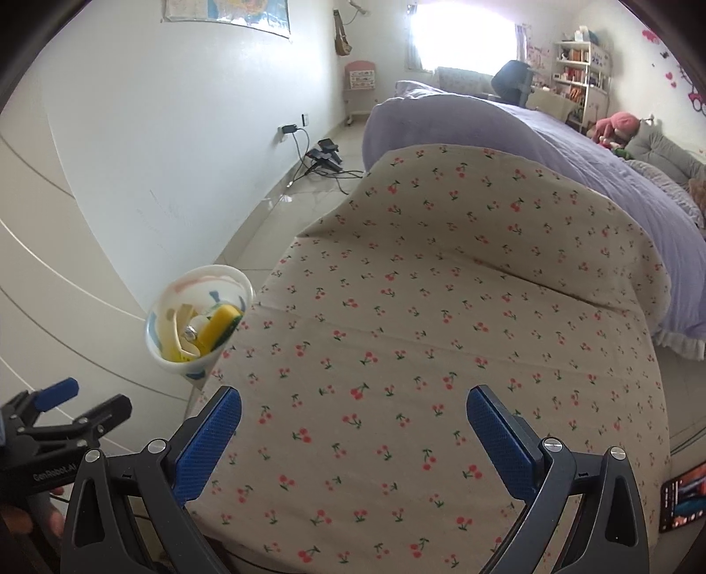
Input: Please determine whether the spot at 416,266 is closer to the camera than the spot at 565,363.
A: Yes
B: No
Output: B
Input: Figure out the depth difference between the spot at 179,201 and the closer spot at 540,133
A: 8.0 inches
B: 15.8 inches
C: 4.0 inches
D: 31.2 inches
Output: A
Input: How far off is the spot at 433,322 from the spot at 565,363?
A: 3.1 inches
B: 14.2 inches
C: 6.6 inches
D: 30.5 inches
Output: C
